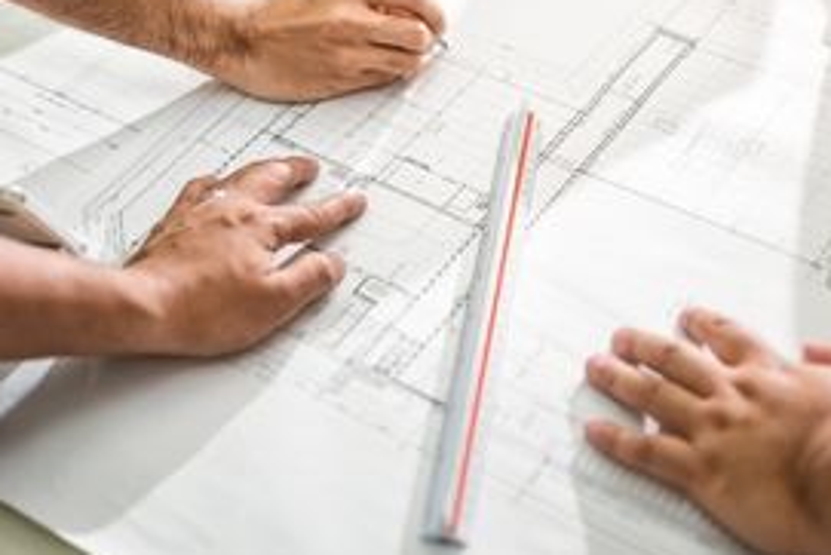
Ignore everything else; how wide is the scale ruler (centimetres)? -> Just about 2.3 cm.
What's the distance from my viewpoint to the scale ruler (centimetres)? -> Looks like 114.3 cm.
